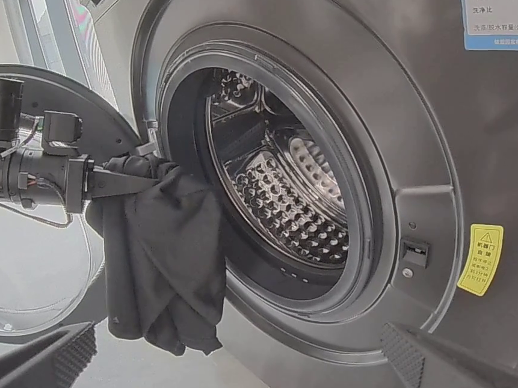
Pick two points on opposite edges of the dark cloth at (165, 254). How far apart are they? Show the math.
True size ~ 12.7 cm
Opposite edges: (105, 259), (222, 250)
Size in the image = sqrt((222 - 105)**2 + (259 - 250)**2) = 117 px
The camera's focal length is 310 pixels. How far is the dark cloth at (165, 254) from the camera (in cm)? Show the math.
Depth = focal length * true size / size in the image = 310 * 12.7 / 117 = 33.6 cm
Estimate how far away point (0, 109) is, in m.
0.240
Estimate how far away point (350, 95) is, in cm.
19.3
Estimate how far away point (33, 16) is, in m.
2.915
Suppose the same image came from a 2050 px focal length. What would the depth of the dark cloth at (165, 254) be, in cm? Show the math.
Depth = focal length * true size / size in the image = 2050 * 12.7 / 117 = 222.5 cm
